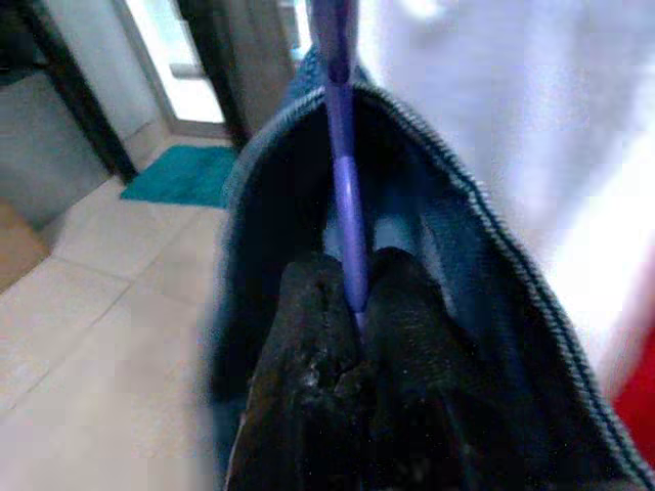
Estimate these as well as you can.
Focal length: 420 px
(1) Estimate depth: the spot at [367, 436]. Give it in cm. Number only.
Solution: 5.8
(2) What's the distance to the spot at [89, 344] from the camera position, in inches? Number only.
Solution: 39.4
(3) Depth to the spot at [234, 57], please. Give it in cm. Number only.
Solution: 110.5
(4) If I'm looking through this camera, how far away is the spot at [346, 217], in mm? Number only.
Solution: 81
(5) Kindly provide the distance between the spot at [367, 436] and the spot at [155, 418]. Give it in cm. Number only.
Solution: 92.3
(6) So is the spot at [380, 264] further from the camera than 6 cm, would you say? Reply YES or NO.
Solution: YES
